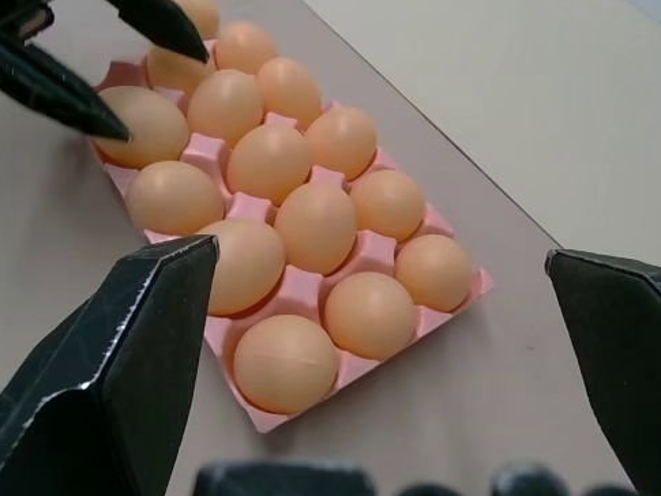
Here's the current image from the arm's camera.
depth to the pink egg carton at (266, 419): 8 inches
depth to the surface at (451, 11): 19 inches
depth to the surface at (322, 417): 9 inches
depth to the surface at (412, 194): 11 inches
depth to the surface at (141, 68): 12 inches
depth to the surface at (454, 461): 9 inches
